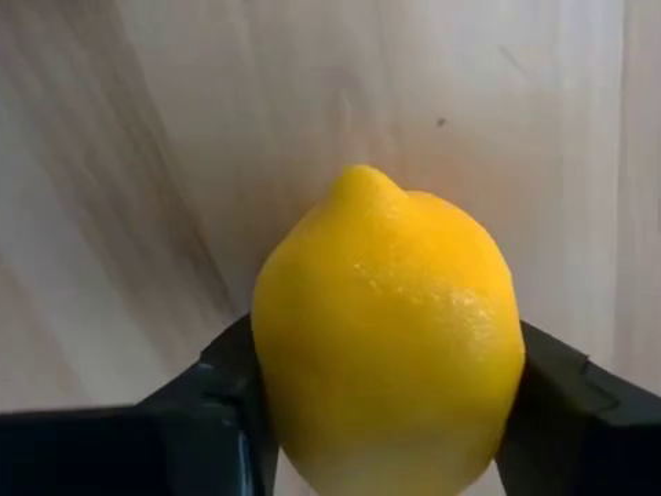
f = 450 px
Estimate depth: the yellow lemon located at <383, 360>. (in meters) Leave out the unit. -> 0.066
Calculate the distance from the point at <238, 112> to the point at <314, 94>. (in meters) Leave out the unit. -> 0.015
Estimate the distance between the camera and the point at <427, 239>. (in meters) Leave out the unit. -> 0.070
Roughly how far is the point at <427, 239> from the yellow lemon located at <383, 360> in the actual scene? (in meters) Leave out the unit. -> 0.020
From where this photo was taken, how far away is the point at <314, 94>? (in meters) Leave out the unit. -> 0.087
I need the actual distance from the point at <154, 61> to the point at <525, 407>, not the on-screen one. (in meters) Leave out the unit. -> 0.091
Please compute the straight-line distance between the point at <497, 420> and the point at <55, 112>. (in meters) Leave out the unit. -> 0.098
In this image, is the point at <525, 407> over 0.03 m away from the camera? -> Yes
